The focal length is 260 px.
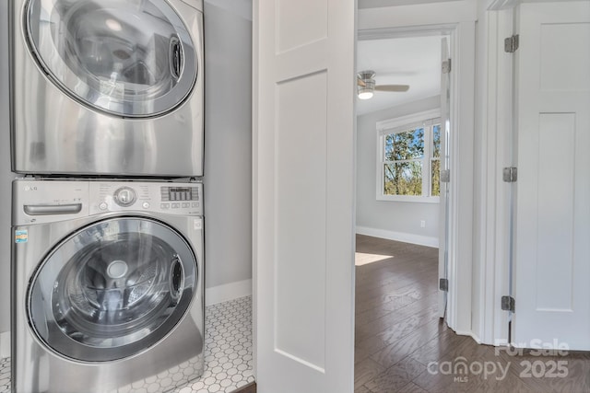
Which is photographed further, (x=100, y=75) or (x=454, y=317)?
(x=454, y=317)

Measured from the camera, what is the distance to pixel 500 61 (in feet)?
5.30

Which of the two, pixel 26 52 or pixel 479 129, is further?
pixel 479 129

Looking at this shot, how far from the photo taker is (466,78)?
173cm

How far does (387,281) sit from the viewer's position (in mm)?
2746

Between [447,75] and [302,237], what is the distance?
5.45 ft

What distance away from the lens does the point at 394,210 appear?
500cm

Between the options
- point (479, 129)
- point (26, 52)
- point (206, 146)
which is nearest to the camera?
point (26, 52)

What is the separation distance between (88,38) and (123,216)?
73 cm

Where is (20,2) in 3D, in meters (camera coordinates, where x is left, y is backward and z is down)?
(0.97, -0.93, -0.69)

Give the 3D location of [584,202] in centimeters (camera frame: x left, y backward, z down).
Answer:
(-166, -151, 3)

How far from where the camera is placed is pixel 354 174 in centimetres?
99

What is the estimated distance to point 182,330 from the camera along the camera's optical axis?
3.92ft

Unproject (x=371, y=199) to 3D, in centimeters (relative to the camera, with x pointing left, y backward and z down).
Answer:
(-158, -541, 6)

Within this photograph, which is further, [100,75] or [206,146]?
[206,146]

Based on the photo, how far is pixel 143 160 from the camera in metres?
1.16

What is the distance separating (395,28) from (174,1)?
4.55ft

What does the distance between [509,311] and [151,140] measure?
7.29 ft

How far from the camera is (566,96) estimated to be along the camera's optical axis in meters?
1.52

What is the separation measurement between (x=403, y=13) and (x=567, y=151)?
1.31 m

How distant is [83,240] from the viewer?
1004 mm

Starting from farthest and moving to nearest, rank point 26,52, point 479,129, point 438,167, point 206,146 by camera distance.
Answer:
point 438,167
point 206,146
point 479,129
point 26,52

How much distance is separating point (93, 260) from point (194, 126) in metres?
0.71
